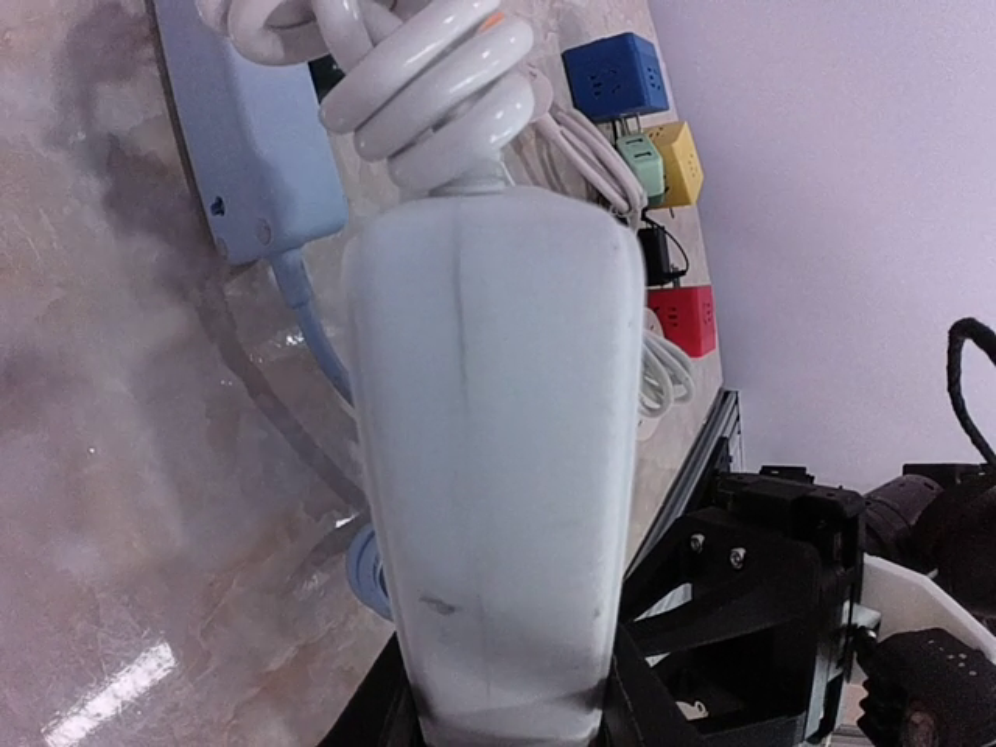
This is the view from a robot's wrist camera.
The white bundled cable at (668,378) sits 344 mm from the camera.
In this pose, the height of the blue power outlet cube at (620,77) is 60 mm.
